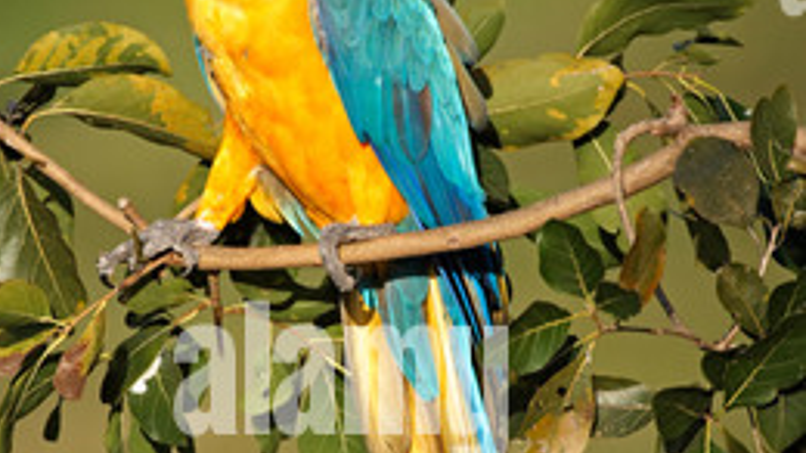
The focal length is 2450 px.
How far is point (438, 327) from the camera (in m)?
1.491
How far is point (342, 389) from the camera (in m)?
1.471
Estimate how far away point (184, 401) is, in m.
1.396
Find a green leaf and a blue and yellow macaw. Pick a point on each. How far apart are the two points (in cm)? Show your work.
Green leaf: at (137, 110), depth ≈ 141.7 cm
Blue and yellow macaw: at (413, 327), depth ≈ 148.6 cm
Gap in the image plane ≈ 20.3 cm
Depth gap = 148.6 - 141.7 = 6.9 cm
Total distance = √(gap in the image plane² + depth gap²) = √(20.3² + 6.9²) = 21.4 cm
